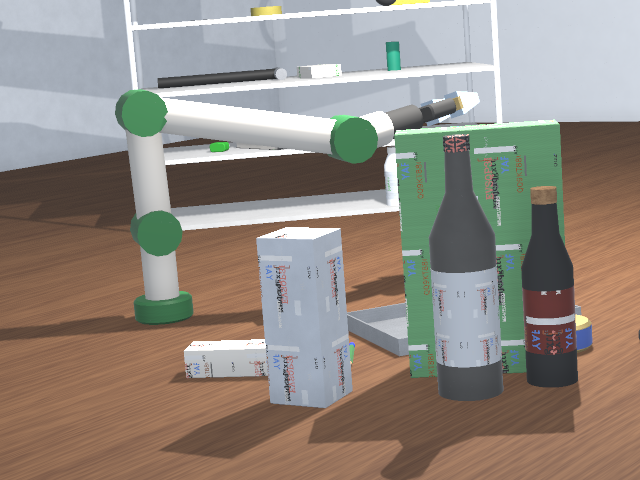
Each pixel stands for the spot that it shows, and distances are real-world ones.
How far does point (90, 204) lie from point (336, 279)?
2.036 m

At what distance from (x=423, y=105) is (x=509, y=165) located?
595 mm

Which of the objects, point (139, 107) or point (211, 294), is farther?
point (211, 294)

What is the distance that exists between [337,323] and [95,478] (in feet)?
1.145

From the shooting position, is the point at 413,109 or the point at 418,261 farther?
the point at 413,109

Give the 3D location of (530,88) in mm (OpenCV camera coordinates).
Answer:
(783, -564, 4773)

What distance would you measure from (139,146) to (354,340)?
45.3cm

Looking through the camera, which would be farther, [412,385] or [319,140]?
[319,140]

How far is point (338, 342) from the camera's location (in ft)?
4.946

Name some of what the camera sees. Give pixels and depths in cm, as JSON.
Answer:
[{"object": "bottle", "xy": [464, 286], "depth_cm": 144.6}]

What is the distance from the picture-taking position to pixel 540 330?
58.57 inches

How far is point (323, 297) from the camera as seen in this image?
1473mm

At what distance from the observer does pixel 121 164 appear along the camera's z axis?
173.64 inches

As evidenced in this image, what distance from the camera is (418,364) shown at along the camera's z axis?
5.165ft

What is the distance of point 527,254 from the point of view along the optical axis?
1493 millimetres

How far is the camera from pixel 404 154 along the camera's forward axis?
153.0cm

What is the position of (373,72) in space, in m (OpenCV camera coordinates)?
(0.125, -0.391, 2.993)

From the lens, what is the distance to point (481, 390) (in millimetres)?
1467
